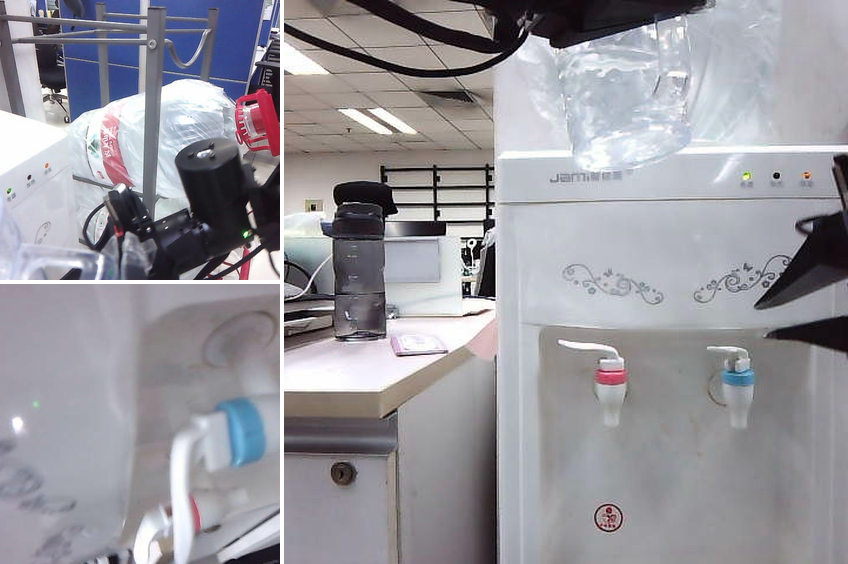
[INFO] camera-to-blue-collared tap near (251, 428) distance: 12.8 centimeters
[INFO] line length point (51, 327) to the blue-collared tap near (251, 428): 7.9 centimeters
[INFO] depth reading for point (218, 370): 17.7 centimeters
